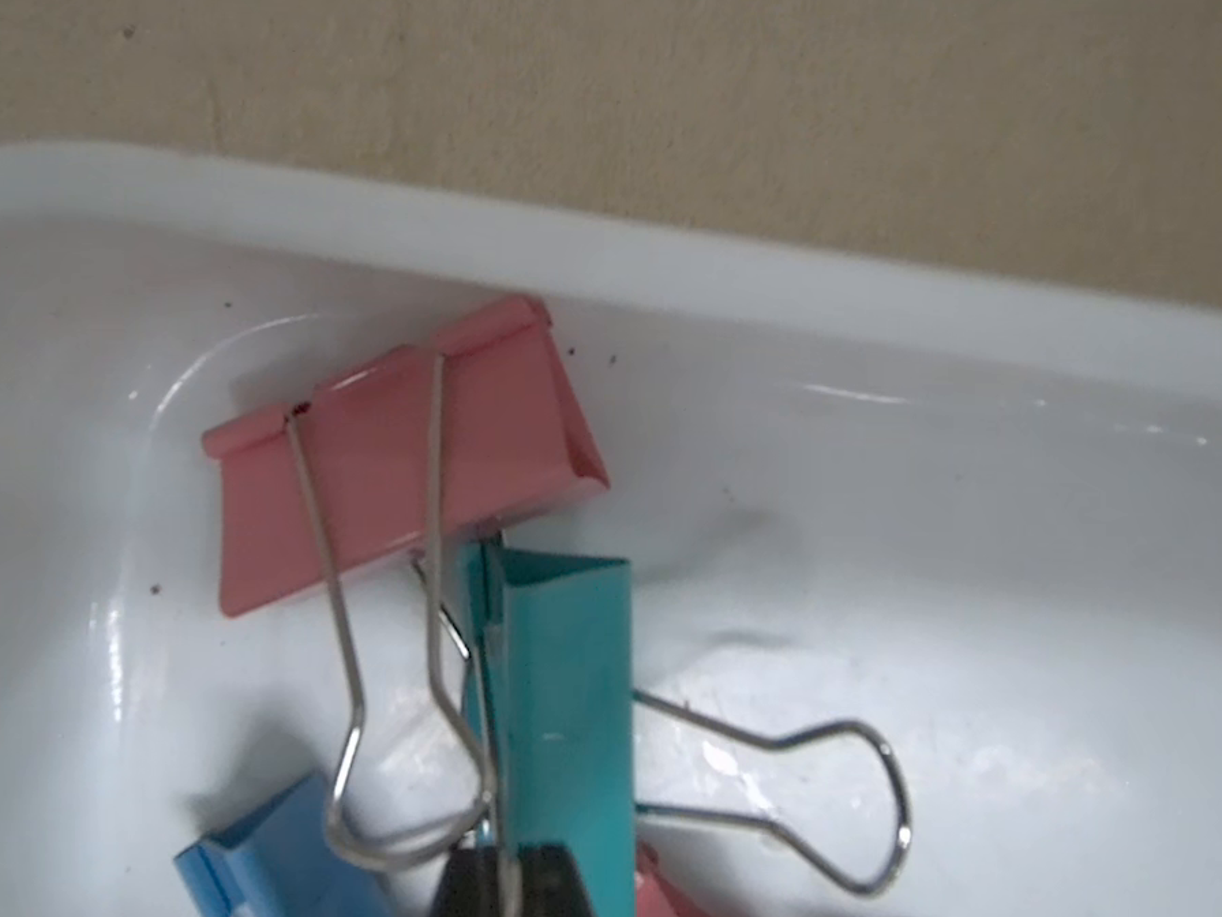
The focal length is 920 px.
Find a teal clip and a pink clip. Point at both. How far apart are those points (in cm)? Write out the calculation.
Teal clip: pixel (583, 715), depth ≈ 11.2 cm
Pink clip: pixel (520, 448), depth ≈ 11.0 cm
Offset across the image ≈ 3.2 cm
Depth offset = 11.2 - 11.0 = 0.2 cm
Distance = √(offset across the image² + depth offset²) = √(3.2² + 0.2²) = 3.2 cm
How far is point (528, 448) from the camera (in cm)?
11.0
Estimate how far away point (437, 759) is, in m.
0.131
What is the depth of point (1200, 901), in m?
0.127
